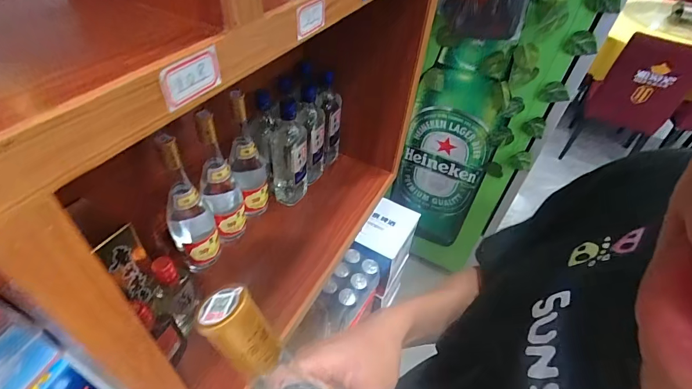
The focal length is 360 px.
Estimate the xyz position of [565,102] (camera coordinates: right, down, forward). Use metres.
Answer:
(0.683, -0.288, 1.138)

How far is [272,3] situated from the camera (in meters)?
0.533

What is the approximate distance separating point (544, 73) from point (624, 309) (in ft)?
3.440

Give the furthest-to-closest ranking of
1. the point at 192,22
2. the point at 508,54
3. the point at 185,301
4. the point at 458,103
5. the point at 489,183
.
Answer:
the point at 489,183
the point at 458,103
the point at 508,54
the point at 185,301
the point at 192,22

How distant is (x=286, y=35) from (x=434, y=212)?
1.451 m

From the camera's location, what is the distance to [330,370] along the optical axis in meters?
0.262

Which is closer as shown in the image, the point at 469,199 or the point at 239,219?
the point at 239,219

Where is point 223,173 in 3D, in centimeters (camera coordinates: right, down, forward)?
(-20.9, -3.6, 60.2)

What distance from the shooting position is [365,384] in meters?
0.271

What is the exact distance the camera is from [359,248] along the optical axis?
1167mm

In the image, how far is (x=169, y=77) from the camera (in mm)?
195

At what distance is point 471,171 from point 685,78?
59.03 inches

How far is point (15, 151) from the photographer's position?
0.143 m

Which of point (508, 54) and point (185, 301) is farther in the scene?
point (508, 54)

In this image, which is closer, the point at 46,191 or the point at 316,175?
the point at 46,191

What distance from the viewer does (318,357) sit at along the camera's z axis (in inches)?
10.37

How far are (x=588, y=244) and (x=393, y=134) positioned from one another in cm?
86.1

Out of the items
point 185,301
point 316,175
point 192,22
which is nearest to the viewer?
point 192,22

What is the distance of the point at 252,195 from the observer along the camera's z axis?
698 mm

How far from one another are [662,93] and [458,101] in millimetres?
1616

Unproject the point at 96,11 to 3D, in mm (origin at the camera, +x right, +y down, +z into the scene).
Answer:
(-191, -140, 266)

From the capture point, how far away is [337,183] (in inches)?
33.08

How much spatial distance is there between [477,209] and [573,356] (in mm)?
1464
